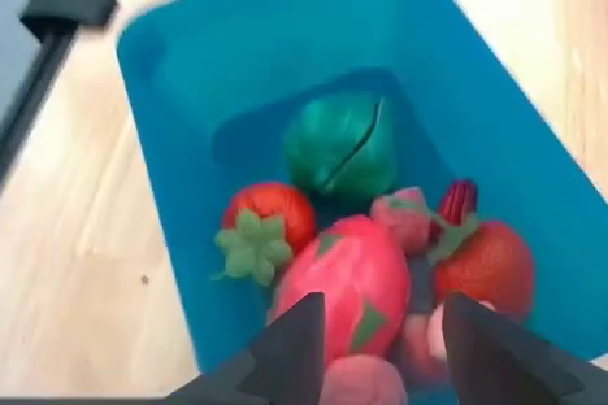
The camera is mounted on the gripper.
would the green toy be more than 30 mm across yes
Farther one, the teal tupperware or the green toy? teal tupperware
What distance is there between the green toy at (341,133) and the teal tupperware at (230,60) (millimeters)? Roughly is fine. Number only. 75
